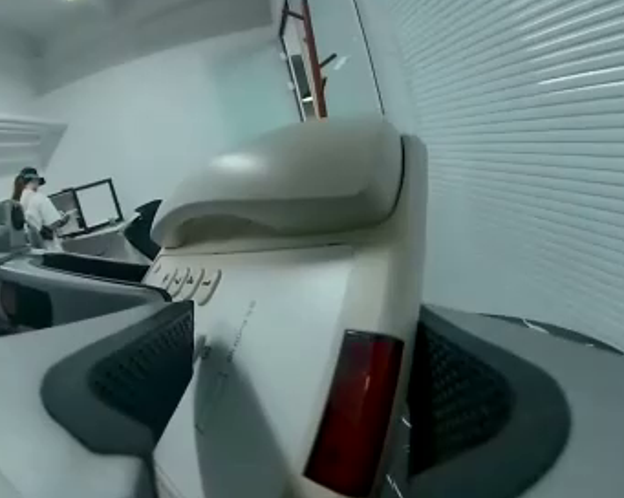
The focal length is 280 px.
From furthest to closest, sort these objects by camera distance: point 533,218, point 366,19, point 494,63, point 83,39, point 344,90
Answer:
point 83,39 > point 344,90 > point 366,19 > point 533,218 > point 494,63

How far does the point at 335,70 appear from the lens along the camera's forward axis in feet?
4.076

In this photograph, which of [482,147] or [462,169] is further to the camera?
[462,169]

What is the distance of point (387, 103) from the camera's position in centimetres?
90.4

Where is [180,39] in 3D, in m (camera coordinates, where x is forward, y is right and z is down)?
(2.216, -1.442, -2.192)

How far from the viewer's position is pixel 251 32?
229.9 centimetres

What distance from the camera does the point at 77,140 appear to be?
2.430 metres

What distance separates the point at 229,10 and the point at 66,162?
2653mm

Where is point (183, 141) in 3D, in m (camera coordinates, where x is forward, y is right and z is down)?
(2.636, -1.394, -1.106)

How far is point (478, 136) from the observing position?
57.2 centimetres

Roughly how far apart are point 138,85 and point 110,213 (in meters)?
1.443

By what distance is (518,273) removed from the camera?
1.986 feet

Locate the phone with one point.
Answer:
(282, 317)

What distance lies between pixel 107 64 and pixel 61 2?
3.096 ft

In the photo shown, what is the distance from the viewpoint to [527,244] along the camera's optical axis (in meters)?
0.549

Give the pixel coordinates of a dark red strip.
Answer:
(355, 409)

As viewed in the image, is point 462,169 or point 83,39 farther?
point 83,39

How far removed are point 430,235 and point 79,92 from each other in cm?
375.9

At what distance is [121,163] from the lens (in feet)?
8.583
